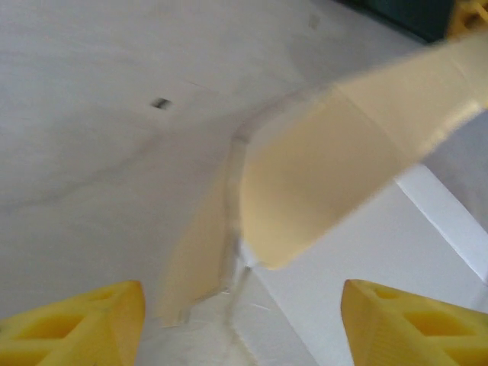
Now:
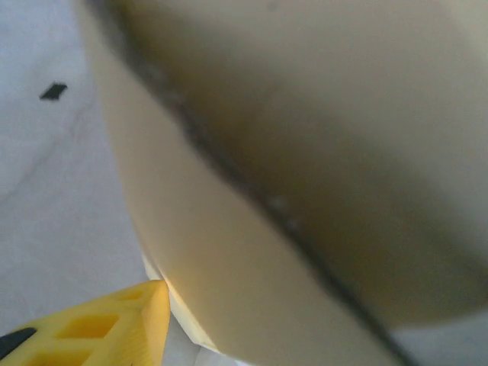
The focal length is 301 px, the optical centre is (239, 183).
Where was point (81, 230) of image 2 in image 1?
[170, 188]
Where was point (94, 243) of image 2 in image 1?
[177, 198]
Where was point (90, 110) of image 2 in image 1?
[181, 119]
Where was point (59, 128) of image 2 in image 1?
[162, 125]
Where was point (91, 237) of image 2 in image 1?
[176, 194]
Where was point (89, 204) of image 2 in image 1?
[176, 174]
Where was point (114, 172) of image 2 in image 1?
[193, 159]
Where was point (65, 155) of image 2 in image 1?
[164, 142]
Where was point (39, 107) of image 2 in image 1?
[151, 111]
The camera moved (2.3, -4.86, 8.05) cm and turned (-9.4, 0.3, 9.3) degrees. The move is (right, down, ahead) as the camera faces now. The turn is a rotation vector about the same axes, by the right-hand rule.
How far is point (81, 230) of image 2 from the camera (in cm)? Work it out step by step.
Same point in image 1: (170, 188)
Lens distortion: small
Without the rotation = (170, 188) rotated by (9.4, -0.3, -9.3) degrees = (166, 150)
Disparity in x = 166 - 81 = 85 px
Pixels from centre = 166 - 239 = -73 px
Depth = (focal length · move right - pixels from centre · move ahead) / disparity = (301 · 2.3 - (-73) · 8.05) / 85 = (692.3 - (-587.65)) / 85 = 1279.95 / 85 = 15.1 cm
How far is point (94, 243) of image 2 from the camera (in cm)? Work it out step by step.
Same point in image 1: (177, 198)
Lens distortion: small
Without the rotation = (177, 198) rotated by (9.4, -0.3, -9.3) degrees = (174, 159)
Disparity in y = 159 - 243 = -84 px
Pixels from centre = 159 - 183 = -24 px
Depth = (focal length · move down - pixels from centre · move ahead) / disparity = (301 · (-4.86) - (-24) · 8.05) / (-84) = (-1462.86 - (-193.2)) / (-84) = -1269.66 / (-84) = 15.1 cm
